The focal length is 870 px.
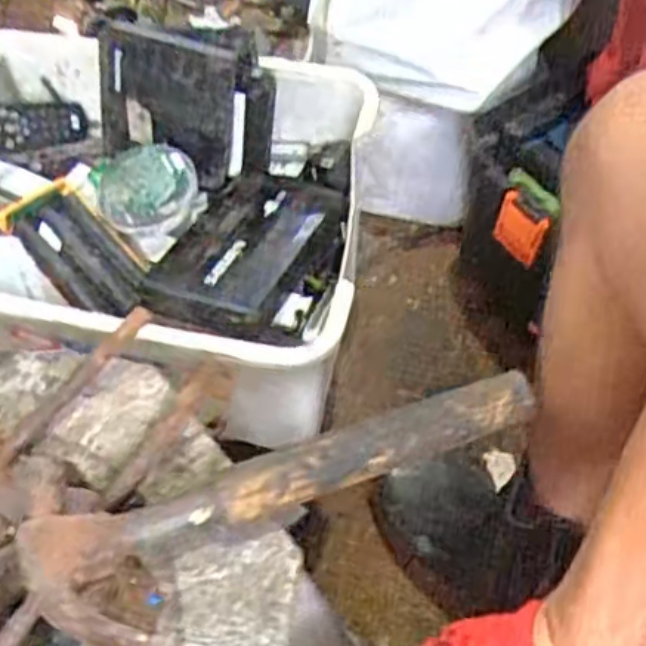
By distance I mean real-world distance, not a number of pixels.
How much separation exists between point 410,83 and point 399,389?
1.070 feet

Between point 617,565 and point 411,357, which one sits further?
point 411,357

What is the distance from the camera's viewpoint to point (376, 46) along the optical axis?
0.877 metres

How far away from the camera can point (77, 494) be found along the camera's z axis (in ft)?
1.689

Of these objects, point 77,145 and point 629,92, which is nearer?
point 629,92

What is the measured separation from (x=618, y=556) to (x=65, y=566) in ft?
0.917

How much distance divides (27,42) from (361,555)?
1.961ft

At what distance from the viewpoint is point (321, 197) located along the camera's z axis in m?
0.823

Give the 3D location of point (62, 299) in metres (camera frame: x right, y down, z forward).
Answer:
(-0.220, -0.020, 0.749)

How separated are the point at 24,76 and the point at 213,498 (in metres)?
0.586

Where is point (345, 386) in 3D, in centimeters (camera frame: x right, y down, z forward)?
(2.5, 6.9, 95.0)

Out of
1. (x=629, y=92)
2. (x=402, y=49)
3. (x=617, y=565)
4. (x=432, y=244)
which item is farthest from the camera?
(x=432, y=244)

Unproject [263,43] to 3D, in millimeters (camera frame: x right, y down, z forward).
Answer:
(-89, -428, 1330)

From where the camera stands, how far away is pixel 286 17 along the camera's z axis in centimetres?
130.5

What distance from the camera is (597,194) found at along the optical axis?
0.554 m

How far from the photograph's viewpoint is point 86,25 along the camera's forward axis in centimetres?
119.4

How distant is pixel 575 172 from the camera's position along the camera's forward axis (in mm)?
557

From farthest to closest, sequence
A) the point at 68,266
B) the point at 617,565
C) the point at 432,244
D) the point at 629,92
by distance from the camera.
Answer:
the point at 432,244 > the point at 68,266 > the point at 629,92 > the point at 617,565

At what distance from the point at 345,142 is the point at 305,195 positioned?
3.34 inches

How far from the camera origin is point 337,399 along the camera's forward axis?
947 mm

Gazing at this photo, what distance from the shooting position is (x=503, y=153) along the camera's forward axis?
3.018 ft

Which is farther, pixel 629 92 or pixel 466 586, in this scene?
pixel 466 586

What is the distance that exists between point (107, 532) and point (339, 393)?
0.492 meters
